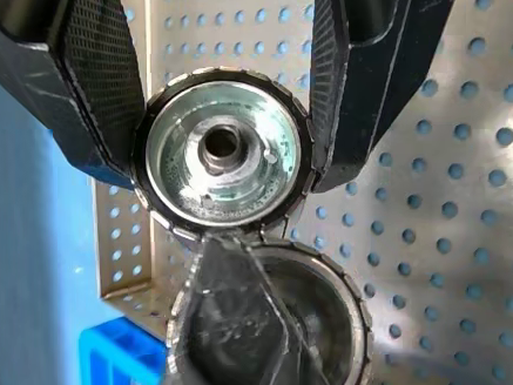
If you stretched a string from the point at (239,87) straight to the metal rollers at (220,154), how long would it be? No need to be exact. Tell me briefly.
Best guess: 14 millimetres.
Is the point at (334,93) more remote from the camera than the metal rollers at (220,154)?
No
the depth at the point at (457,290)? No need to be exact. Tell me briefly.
Its depth is about 170 millimetres.
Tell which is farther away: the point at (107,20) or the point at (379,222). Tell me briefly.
That would be the point at (379,222).
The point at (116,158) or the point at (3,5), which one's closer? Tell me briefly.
Closer: the point at (3,5)
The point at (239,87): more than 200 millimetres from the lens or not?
No
